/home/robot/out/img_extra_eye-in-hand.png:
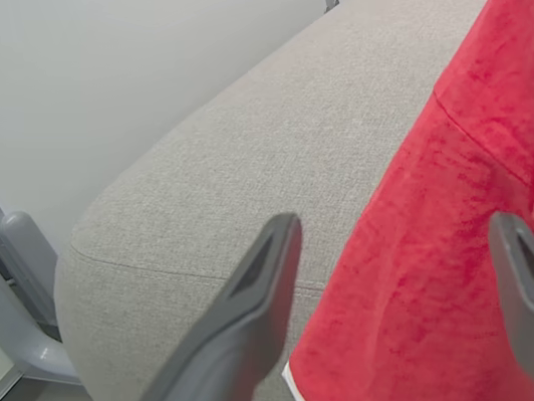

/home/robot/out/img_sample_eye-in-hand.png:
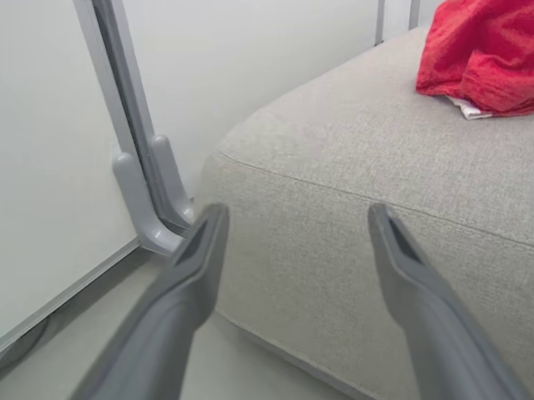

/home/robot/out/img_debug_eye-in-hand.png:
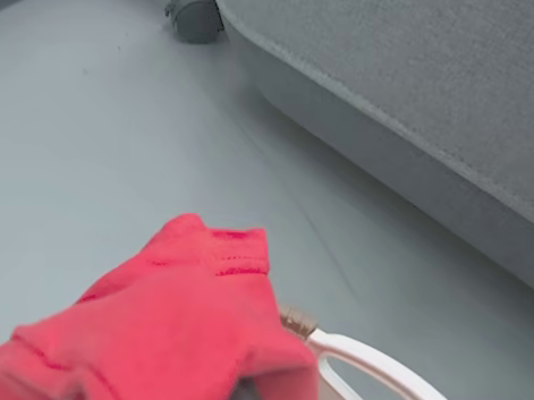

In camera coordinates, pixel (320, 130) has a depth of forty-nine centimetres.
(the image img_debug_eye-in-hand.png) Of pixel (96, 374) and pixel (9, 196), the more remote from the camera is pixel (9, 196).
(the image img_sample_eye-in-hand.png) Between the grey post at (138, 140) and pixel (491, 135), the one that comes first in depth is pixel (491, 135).
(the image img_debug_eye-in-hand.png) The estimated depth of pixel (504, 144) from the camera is thirty-six centimetres.
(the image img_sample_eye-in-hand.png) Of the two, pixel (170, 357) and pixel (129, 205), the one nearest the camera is pixel (170, 357).
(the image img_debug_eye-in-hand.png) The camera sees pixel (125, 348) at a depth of seven centimetres.
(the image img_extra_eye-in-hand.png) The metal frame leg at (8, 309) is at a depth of seventy centimetres.
